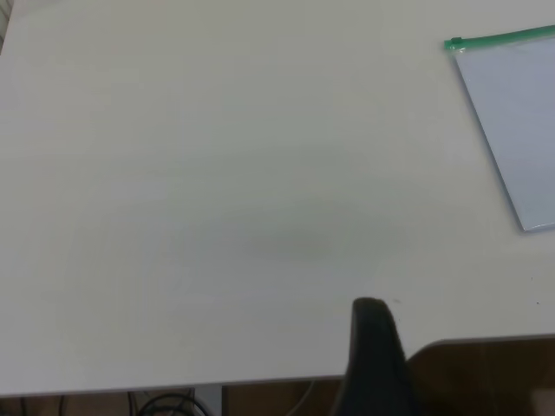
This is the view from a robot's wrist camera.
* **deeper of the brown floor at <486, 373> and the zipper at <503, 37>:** The brown floor.
